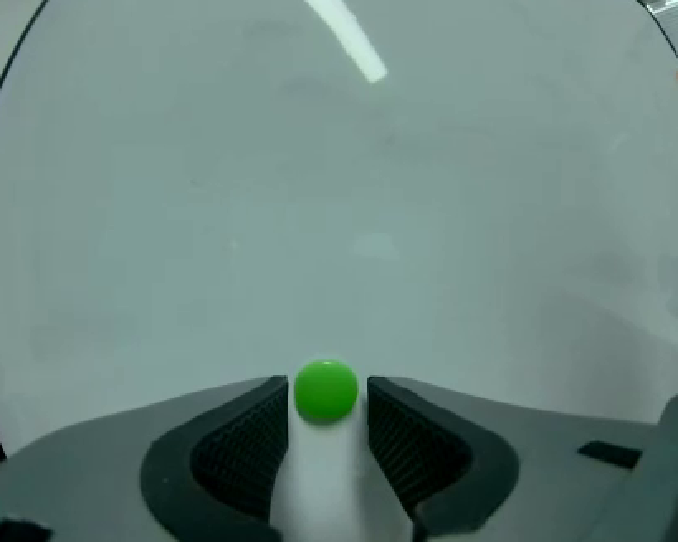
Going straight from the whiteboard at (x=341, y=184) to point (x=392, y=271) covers 49 mm.
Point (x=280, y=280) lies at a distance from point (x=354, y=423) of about 84 mm.
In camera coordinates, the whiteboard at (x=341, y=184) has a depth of 117 mm.
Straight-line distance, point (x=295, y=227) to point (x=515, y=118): 150 mm.
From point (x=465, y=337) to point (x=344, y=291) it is 68 mm.
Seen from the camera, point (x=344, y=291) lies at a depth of 118 mm.
